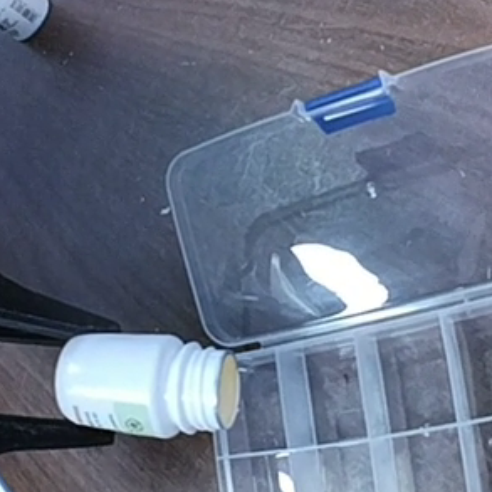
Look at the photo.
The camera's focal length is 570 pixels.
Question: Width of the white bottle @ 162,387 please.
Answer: 2.7 cm

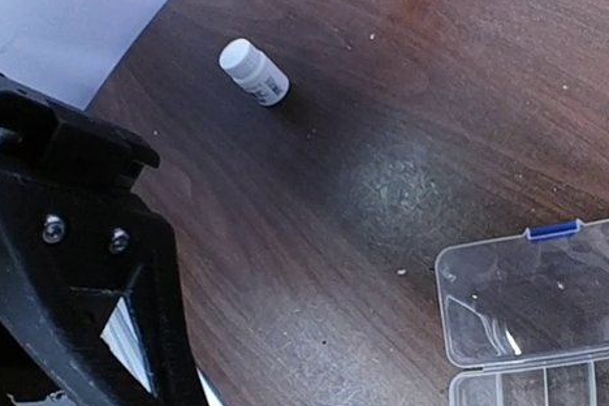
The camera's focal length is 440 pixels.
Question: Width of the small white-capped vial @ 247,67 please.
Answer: 3.1 cm

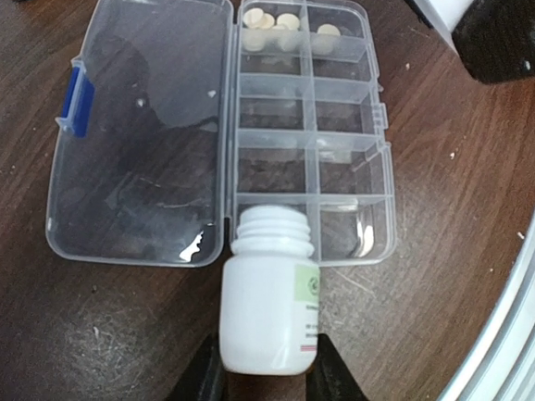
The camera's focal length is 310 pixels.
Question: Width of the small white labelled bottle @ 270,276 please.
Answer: 2.7 cm

